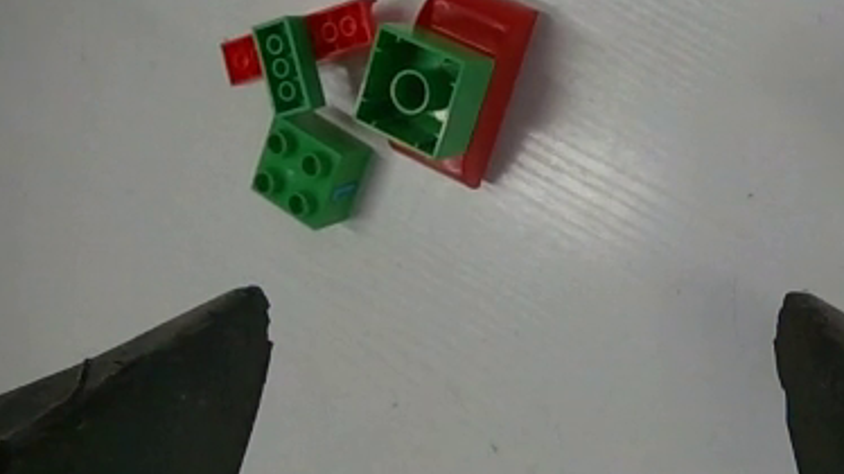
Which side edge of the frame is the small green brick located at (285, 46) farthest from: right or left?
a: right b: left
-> a
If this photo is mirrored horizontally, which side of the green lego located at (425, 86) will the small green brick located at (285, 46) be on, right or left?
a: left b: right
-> b
